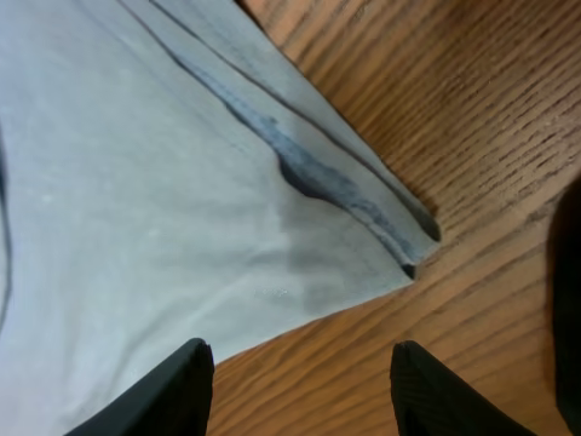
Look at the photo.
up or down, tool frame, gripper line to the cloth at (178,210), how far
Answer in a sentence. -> I'd say 1.2 cm up.
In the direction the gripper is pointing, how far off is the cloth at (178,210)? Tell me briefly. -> About 6.4 cm along the axis.
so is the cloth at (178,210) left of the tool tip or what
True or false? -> True
